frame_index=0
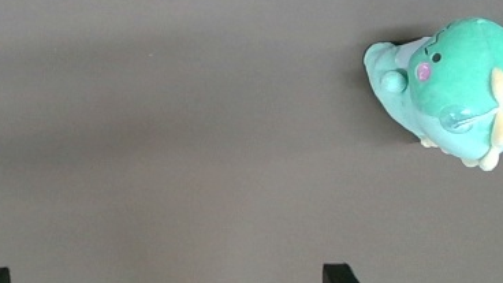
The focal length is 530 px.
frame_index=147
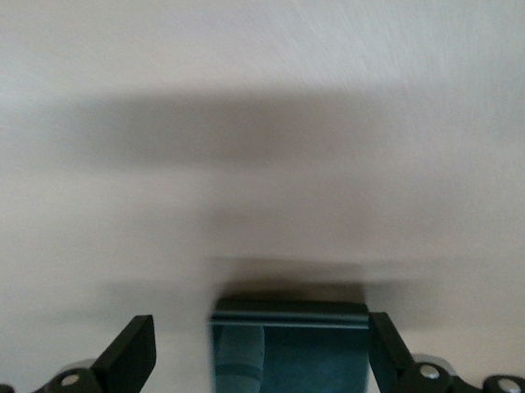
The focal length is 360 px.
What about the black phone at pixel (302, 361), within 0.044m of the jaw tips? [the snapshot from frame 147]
Yes.
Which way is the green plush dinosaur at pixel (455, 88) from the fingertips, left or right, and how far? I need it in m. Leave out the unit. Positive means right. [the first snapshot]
+0.221
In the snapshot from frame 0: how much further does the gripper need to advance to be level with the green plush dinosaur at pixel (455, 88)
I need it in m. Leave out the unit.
0.271
